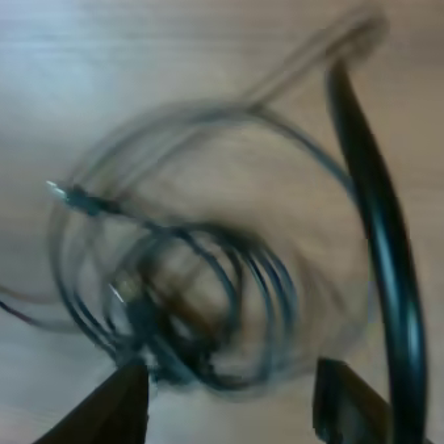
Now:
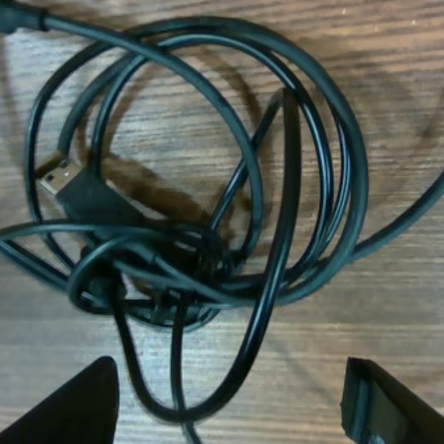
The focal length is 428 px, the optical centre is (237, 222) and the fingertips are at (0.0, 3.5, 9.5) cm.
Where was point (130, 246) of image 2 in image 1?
[156, 338]
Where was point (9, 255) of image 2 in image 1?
[78, 320]
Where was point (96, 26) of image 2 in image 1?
[153, 225]
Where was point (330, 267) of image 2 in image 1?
[268, 377]
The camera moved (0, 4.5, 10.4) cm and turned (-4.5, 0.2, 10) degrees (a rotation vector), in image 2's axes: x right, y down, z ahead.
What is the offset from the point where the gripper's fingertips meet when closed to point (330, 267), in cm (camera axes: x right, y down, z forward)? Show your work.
Match in image 1: (268, 377)
Lens distortion: small
Corrected for the turn = (268, 377) rotated by (4.5, -0.2, -10) degrees = (289, 333)
Parallax in y = 333 - 267 = 66 px
Pixels from centre = 333 - 222 = 111 px
Depth = (focal length * move down - pixels from centre * move ahead) / parallax = (428 * 4.5 - 111 * 10.4) / 66 = (1926 - 1154.4) / 66 = 771.6 / 66 = 11.7 cm
Right of the camera = (x - centre x) * depth / focal length = (330 - 237) * 11.7 / 428 = 2.5 cm
Down from the camera = (y - centre y) * depth / focal length = (267 - 222) * 11.7 / 428 = 1.2 cm
Offset = (right, down, depth) - fingertips = (2.5, 1.2, 11.7) - (0.0, 3.5, 9.5) = (2.5, -2.3, 2.2) cm
If I closed now, would that point be between the fingertips? no
